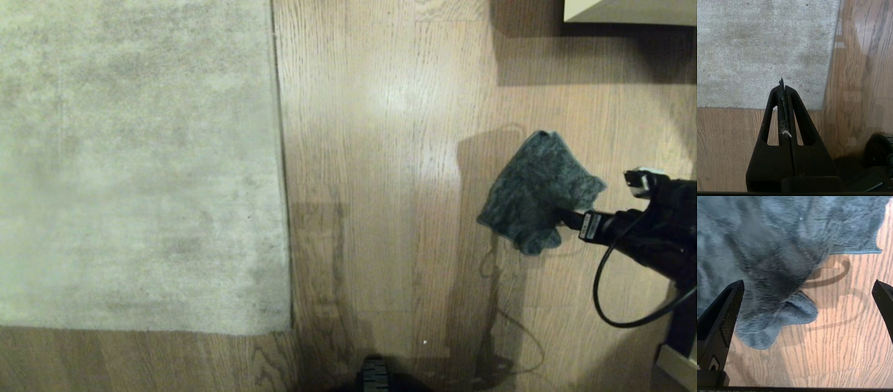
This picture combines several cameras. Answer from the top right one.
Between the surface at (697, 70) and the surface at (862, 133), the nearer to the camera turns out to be the surface at (697, 70).
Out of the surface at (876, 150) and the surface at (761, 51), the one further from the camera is the surface at (876, 150).
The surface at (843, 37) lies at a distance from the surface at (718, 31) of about 31.5 cm.
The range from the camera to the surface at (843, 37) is 47.1 cm.
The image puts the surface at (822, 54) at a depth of 46.6 cm.
